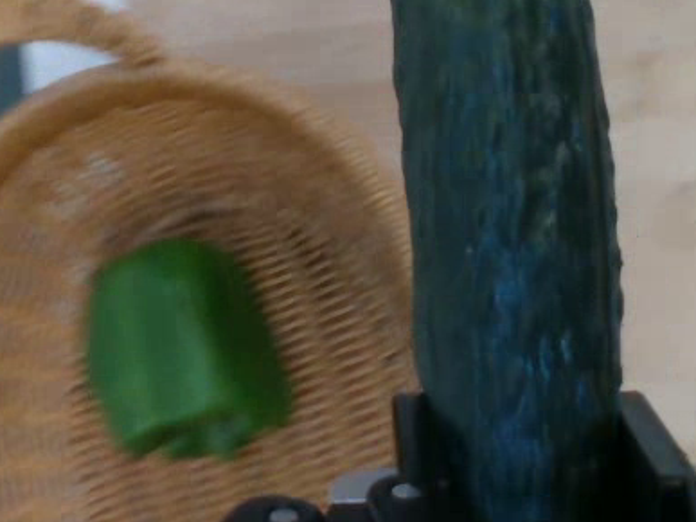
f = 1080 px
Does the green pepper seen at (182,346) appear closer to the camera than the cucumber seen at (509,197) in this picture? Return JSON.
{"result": false}
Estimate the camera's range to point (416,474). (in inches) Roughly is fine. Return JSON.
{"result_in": 6}
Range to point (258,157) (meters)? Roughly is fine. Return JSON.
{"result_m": 0.43}
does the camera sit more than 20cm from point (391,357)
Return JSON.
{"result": true}
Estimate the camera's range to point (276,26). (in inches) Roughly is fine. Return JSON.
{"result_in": 18}
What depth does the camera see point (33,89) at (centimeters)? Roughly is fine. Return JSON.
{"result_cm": 53}
